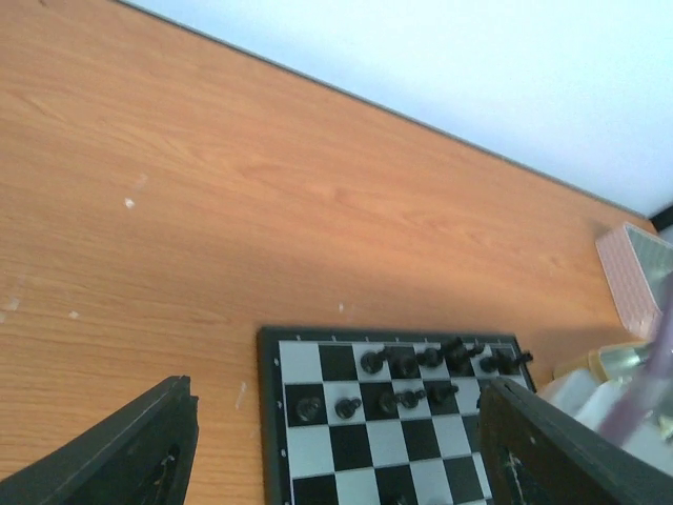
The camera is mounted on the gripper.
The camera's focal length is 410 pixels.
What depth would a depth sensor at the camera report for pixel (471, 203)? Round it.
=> 0.57 metres
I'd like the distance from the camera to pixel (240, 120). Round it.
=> 0.46 metres
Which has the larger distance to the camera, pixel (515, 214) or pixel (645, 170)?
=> pixel (645, 170)
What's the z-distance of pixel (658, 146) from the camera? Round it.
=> 0.71 metres
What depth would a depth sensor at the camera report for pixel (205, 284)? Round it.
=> 0.34 metres
